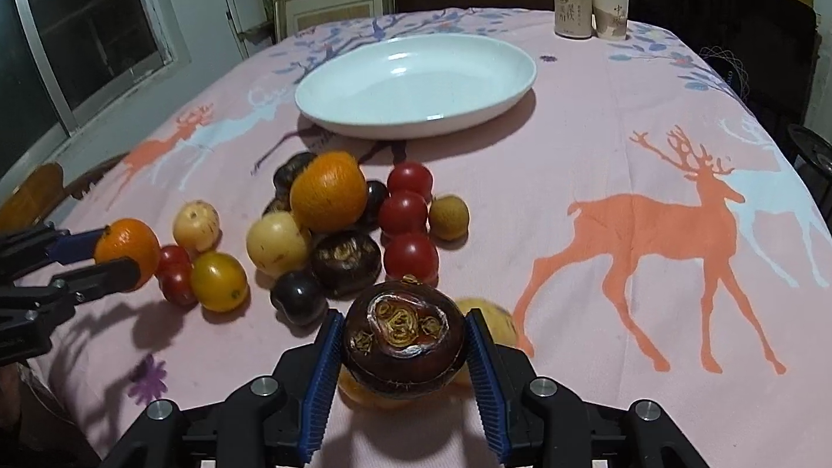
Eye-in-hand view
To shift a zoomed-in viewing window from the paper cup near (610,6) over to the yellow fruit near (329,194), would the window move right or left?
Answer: Left.
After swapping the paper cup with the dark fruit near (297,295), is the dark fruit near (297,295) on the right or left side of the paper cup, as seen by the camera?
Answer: Right.
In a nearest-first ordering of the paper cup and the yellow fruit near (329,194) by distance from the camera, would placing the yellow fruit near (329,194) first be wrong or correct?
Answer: Correct.
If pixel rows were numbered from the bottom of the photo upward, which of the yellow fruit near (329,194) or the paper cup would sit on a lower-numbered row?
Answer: The yellow fruit.
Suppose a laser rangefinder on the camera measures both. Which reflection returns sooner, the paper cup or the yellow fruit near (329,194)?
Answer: The yellow fruit.
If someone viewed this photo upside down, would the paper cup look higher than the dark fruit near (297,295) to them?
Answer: No.
